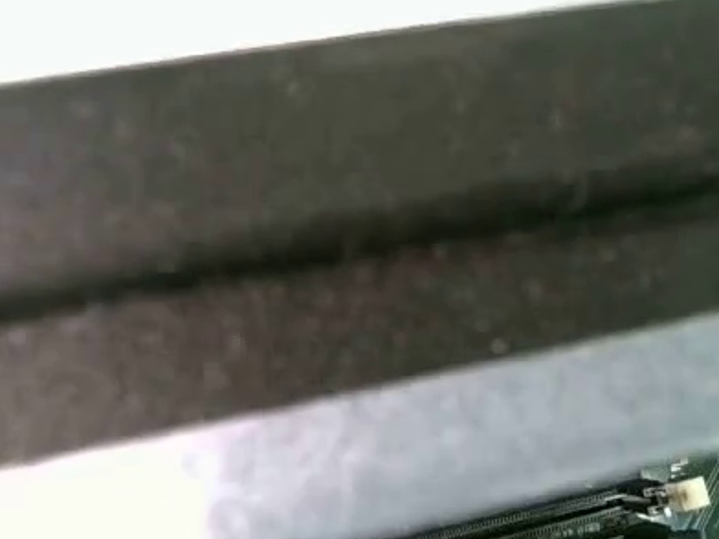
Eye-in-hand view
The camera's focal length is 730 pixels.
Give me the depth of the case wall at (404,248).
1.1 inches.

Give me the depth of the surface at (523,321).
1.1 inches.

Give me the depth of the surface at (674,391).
1.1 inches.

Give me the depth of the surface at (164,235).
1.0 inches.

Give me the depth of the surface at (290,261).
1.0 inches.

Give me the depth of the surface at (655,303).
1.1 inches.

